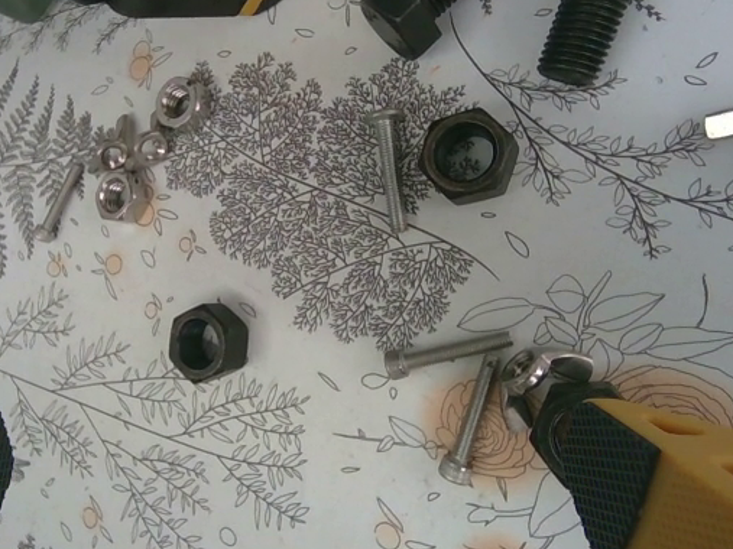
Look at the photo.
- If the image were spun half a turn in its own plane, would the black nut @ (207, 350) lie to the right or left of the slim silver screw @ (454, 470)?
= right
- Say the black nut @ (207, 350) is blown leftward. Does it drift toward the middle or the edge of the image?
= the edge
